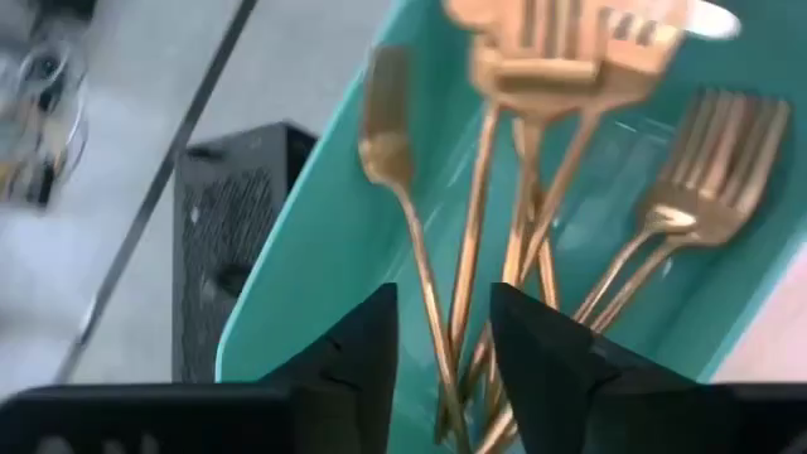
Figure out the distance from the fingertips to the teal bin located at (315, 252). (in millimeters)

76 mm

